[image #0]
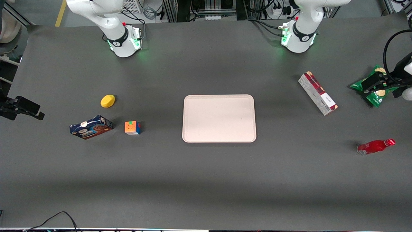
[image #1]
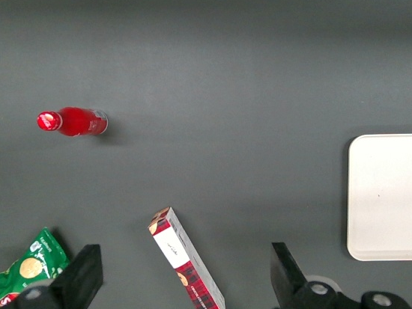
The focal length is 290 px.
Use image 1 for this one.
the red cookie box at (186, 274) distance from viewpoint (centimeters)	54
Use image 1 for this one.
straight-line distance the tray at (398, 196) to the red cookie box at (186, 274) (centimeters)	46
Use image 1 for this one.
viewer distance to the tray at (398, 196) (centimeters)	60
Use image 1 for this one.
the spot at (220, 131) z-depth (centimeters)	60
